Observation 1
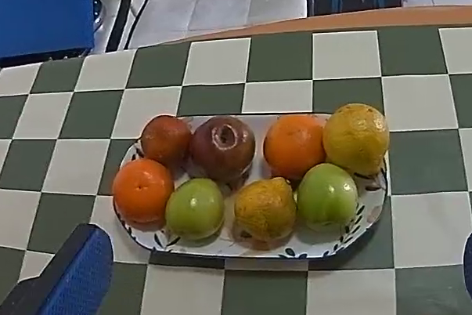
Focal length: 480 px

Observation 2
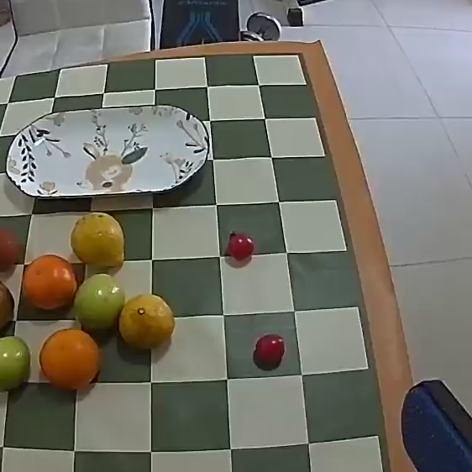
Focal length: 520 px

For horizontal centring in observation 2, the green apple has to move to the right.
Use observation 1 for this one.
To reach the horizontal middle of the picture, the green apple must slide left.
